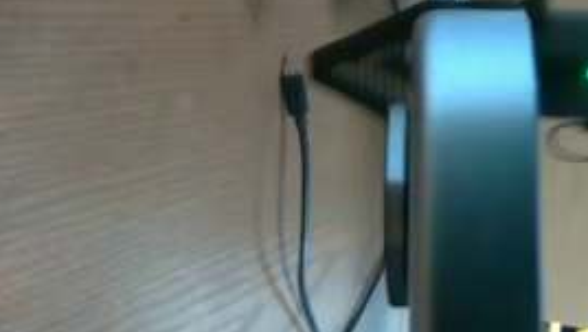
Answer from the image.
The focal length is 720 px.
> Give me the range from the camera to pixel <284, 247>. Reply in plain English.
Somewhere near 44.7 cm.
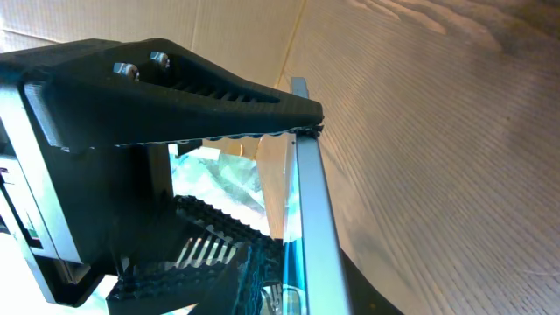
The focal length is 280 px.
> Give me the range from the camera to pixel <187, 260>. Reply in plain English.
Somewhere near 13.9 cm.
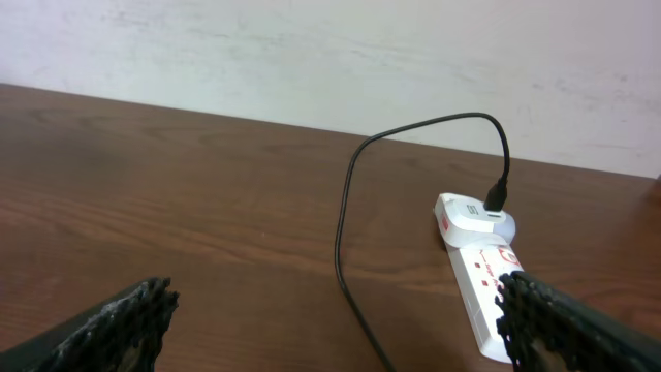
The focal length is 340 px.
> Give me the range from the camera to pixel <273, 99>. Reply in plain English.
Somewhere near 59.6 cm.
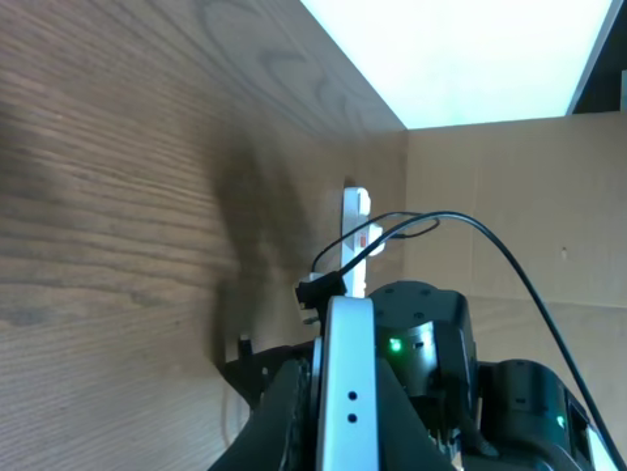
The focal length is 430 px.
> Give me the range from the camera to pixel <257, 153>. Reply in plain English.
Somewhere near 45.4 cm.
